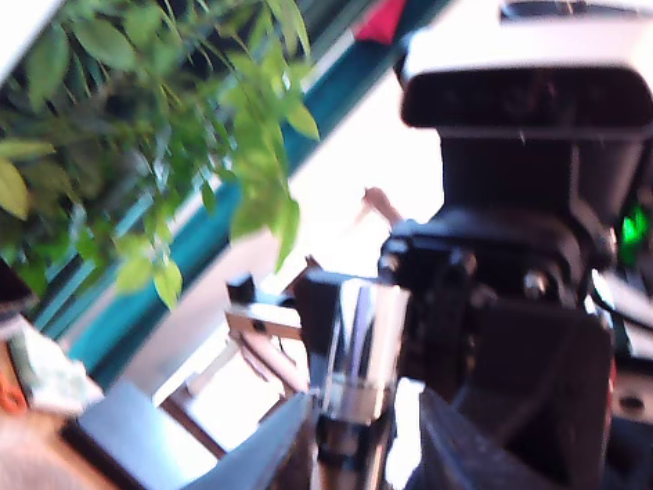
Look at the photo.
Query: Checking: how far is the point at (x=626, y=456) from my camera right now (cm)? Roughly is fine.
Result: That's 44 cm.
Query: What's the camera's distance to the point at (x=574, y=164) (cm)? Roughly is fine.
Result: It's 21 cm away.
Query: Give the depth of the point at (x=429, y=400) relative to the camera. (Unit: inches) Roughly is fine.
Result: I'd estimate 5 in.
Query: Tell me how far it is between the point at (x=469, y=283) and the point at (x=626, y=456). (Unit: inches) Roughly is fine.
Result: approx 13 in
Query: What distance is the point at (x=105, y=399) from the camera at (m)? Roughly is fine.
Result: 0.68 m from the camera.
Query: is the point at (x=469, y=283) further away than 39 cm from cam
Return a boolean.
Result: False
